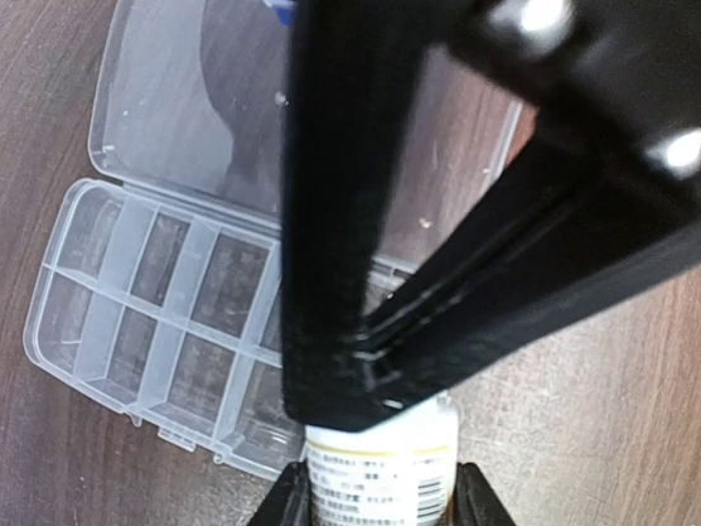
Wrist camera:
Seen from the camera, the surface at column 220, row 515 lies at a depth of 121 mm.
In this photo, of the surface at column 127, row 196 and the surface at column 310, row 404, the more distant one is the surface at column 127, row 196.
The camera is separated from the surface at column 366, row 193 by 37 mm.
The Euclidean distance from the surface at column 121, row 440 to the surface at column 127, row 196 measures 86 mm.
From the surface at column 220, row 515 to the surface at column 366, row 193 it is 131 mm.
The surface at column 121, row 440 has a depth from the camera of 126 mm.
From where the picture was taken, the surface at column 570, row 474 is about 118 mm away.
